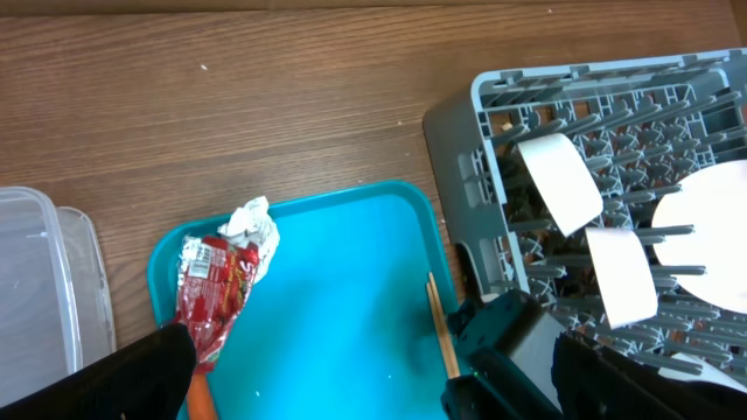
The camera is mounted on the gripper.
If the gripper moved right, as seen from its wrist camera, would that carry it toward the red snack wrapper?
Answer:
No.
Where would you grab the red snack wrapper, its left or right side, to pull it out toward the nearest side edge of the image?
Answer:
Left.
